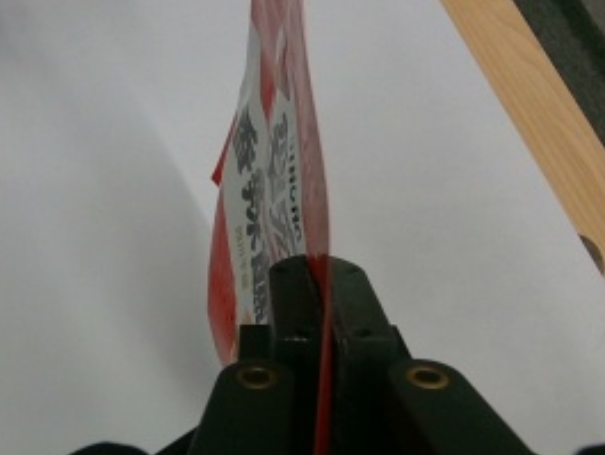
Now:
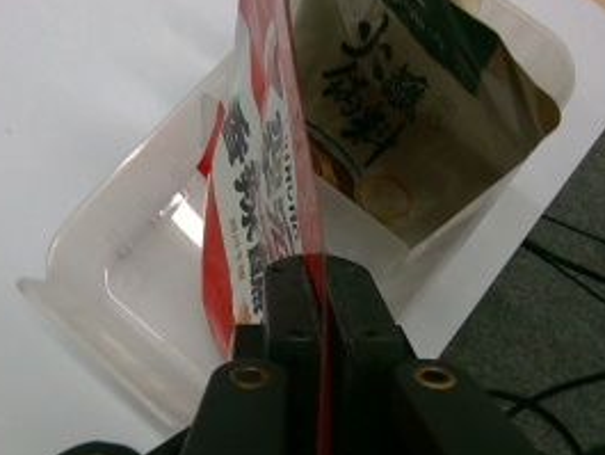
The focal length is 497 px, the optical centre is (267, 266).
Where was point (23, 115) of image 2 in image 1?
hidden
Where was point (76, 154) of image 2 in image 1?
out of view
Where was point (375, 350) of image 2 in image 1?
on the gripper
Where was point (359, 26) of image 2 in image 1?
out of view
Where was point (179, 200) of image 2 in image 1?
out of view
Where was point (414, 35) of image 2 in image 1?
out of view
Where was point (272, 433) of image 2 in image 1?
on the gripper
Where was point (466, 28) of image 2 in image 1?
out of view
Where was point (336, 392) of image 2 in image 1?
on the gripper
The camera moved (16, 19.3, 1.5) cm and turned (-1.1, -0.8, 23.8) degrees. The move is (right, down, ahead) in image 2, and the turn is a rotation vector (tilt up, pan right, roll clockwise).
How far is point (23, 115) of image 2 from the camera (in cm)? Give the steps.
Match in image 1: hidden, so can't triangulate
Depth ≈ 30.0 cm
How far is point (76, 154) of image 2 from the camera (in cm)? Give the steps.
Match in image 1: out of view, so can't triangulate
Depth ≈ 29.6 cm
